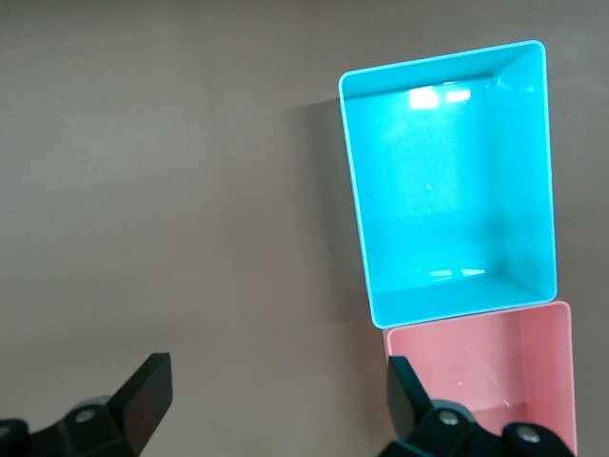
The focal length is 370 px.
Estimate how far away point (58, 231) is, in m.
0.548
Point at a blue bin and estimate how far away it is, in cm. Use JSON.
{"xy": [447, 132], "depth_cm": 53.0}
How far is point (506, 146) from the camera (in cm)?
51.4
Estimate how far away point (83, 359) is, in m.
0.583
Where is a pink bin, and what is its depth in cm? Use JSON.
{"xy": [501, 364], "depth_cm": 58.9}
